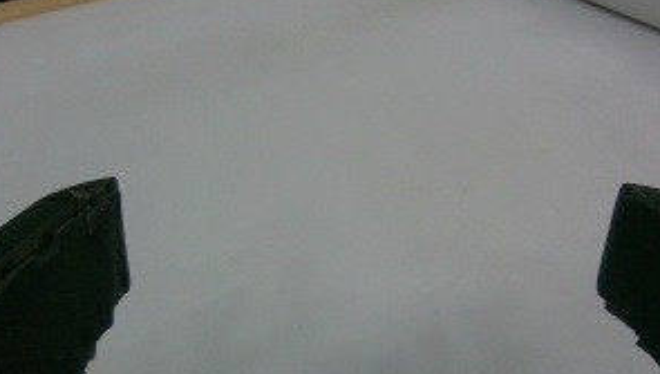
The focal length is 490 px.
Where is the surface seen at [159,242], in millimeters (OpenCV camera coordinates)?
(-72, 24, 203)

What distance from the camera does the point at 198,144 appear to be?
25.0 centimetres

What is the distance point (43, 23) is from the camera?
1.138 feet

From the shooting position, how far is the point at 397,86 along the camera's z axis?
0.291 metres

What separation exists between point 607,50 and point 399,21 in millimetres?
139

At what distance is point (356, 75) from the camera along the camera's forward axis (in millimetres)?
298

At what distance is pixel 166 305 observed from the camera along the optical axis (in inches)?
7.16

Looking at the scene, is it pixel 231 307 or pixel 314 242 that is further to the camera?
pixel 314 242

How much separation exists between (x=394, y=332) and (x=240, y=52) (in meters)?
0.215

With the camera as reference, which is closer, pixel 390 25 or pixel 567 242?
pixel 567 242

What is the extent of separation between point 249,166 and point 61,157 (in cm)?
9.7

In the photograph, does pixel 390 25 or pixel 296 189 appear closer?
pixel 296 189

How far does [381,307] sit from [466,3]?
0.277 metres

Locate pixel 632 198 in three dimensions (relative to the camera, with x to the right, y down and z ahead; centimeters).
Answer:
(5.2, 0.2, 8.4)

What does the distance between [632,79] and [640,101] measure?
0.078 ft

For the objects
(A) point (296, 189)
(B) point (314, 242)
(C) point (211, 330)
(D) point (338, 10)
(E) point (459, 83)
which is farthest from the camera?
(D) point (338, 10)

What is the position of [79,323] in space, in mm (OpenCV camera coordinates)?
(-38, 21, 73)

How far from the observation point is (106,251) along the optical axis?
3.13 inches

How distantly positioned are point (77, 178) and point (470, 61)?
0.785ft

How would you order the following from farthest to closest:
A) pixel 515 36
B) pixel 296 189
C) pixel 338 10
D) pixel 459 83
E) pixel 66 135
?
pixel 338 10 → pixel 515 36 → pixel 459 83 → pixel 66 135 → pixel 296 189

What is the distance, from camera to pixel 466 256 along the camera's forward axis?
0.660 ft

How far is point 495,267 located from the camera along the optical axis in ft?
0.647

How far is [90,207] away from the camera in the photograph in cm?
7.6
